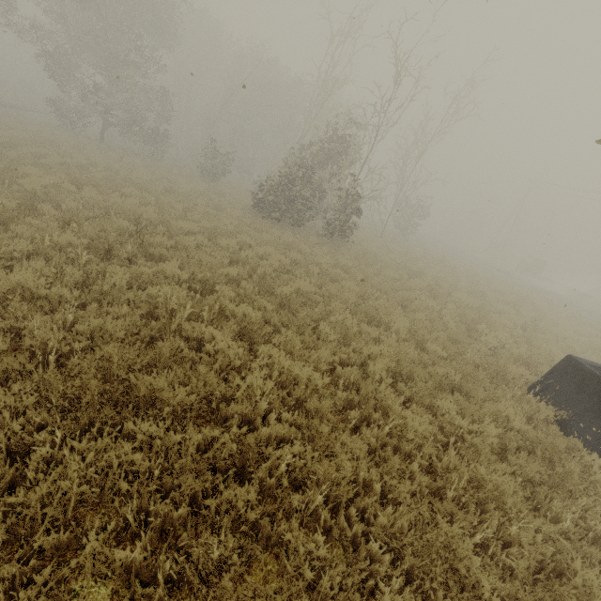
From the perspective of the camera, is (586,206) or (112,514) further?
(586,206)

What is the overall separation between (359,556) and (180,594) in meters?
1.65

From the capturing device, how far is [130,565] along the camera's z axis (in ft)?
7.84

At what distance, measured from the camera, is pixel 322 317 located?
762 cm

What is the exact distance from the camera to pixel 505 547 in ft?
11.9

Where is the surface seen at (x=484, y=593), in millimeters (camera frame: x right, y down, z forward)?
(1846, 2941, 3021)

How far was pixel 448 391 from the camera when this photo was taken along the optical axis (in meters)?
5.80

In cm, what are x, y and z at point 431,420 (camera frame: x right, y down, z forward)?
(228, 208, 522)

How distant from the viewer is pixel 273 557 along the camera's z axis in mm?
2875

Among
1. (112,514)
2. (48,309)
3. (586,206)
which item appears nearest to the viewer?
(112,514)

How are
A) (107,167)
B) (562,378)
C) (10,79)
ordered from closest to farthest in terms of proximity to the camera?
(562,378), (107,167), (10,79)

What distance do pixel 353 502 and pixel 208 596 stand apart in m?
1.89

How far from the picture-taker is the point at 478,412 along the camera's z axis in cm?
530

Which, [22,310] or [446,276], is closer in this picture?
[22,310]

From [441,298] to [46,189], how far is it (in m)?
14.9

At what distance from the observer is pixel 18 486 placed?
2.48 meters

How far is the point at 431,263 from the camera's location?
20516 mm

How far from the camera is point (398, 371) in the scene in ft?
20.0

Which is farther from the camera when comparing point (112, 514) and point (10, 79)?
point (10, 79)

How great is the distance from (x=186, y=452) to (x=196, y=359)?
1863 mm

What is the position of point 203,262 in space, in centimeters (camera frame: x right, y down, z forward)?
(-252, -98, 778)

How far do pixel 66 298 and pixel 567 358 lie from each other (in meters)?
10.2
